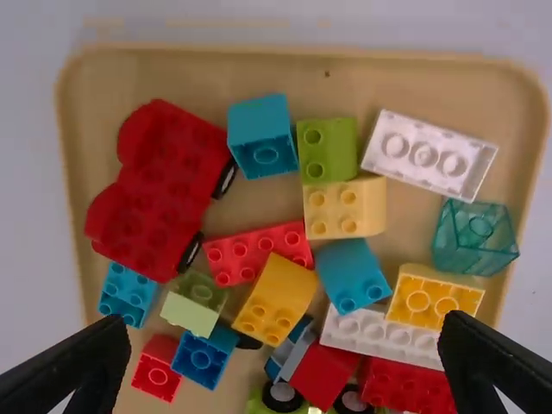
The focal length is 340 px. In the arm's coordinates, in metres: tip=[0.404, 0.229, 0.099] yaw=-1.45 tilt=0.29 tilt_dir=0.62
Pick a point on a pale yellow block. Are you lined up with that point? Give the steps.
Pale yellow block: at (345, 208)
Where the gripper would land: (309, 237)
Gap right in the image ~ 0.019 m
Gap up in the image ~ 0.017 m
Image right, in the arm's axes = (cos(yaw), sin(yaw)) = (cos(-1.45), sin(-1.45)) = (0.121, -0.993)
Image up, in the arm's axes = (-sin(yaw), cos(yaw)) = (0.993, 0.121)
Move = gap right * image right + gap up * image up = 0.019 * (0.121, -0.993) + 0.017 * (0.993, 0.121) = (0.019, -0.017) m
Goal = tip + move = (0.404, 0.229) + (0.019, -0.017) = (0.423, 0.212) m
Distance to move = sqrt(0.019**2 + (-0.017)**2) = 0.025 m
Lined up (within 0.02 m)? 0.025 >= 0.02, so no
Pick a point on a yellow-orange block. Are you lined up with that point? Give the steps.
Yellow-orange block: at (277, 297)
Where the gripper would land: (309, 237)
Gap right in the image ~ -0.017 m
Gap up in the image ~ -0.033 m
Image right, in the arm's axes = (cos(yaw), sin(yaw)) = (cos(-1.45), sin(-1.45)) = (0.121, -0.993)
Image up, in the arm's axes = (-sin(yaw), cos(yaw)) = (0.993, 0.121)
Move = gap right * image right + gap up * image up = -0.017 * (0.121, -0.993) + (-0.033) * (0.993, 0.121) = (-0.035, 0.013) m
Goal = tip + move = (0.404, 0.229) + (-0.035, 0.013) = (0.369, 0.242) m
Distance to move = sqrt((-0.035)**2 + 0.013**2) = 0.037 m
Lined up (within 0.02 m)? 0.037 >= 0.02, so no
